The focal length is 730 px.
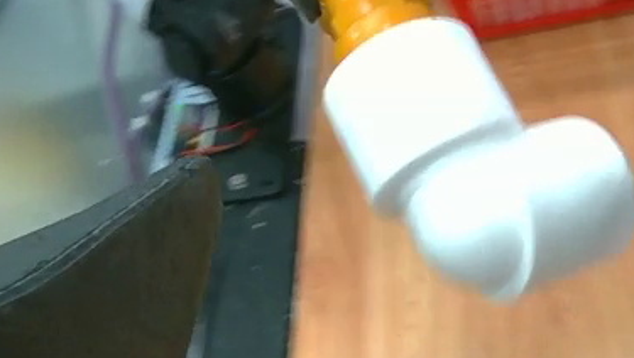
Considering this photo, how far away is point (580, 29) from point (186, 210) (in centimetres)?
48.8

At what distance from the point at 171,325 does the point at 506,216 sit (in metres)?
0.06

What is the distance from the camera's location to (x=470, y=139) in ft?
0.46

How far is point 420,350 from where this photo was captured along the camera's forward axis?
1.519 ft

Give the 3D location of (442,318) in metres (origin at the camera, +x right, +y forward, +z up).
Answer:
(0.081, 0.469, -0.088)

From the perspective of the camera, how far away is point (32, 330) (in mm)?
90

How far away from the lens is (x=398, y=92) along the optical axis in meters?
0.14

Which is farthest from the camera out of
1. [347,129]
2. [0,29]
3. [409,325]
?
[0,29]

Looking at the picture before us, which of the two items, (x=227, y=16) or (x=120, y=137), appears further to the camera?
(x=120, y=137)

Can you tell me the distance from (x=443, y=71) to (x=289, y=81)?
0.46 meters

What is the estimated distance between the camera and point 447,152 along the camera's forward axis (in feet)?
0.46

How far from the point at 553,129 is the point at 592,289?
1.087 feet

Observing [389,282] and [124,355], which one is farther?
[389,282]

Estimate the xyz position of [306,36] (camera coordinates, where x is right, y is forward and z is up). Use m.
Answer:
(-0.008, 0.646, 0.127)

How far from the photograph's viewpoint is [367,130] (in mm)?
148

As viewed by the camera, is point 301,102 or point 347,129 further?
point 301,102

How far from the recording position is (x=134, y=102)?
67.2 cm

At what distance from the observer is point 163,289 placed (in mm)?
128

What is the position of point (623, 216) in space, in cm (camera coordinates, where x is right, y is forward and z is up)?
(6.2, 14.1, -0.8)

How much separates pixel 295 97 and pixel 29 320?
1.715ft

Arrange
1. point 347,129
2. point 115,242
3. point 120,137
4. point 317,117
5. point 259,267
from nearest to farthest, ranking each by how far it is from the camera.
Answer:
point 115,242, point 347,129, point 259,267, point 317,117, point 120,137

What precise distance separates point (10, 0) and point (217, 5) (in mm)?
434

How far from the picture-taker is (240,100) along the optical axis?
57.7 cm
